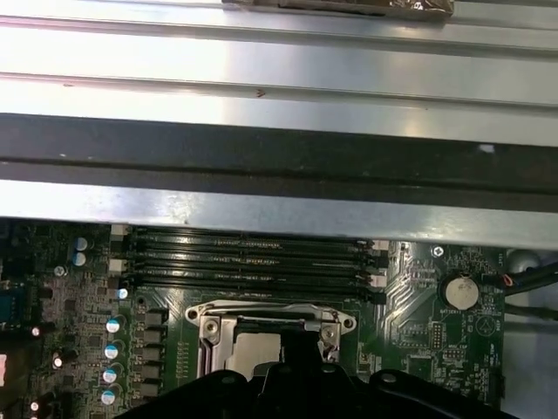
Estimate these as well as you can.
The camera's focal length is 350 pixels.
Give the 3D distance separating point (x=167, y=55) and point (x=418, y=266). I need it in cm.
The estimated distance from point (x=418, y=266) to point (x=167, y=55) is 21.8 cm.

depth check: point (x=509, y=264) vs point (x=215, y=224), which is farther
As for point (x=509, y=264) and point (x=215, y=224), the farther away is point (x=509, y=264).

What distance separates point (x=138, y=66) from point (x=215, y=224) in cm?
The real-world distance between point (x=138, y=66) and point (x=215, y=224) is approximately 22.2 cm.

Tell me the distance from the viewpoint to point (x=393, y=291). I need it in cm.
The distance from the camera to point (x=393, y=291) is 21.0 cm.

How far does the camera sit from point (x=418, y=266) in cm?
Point (x=418, y=266) has a depth from the camera of 21.0 cm.

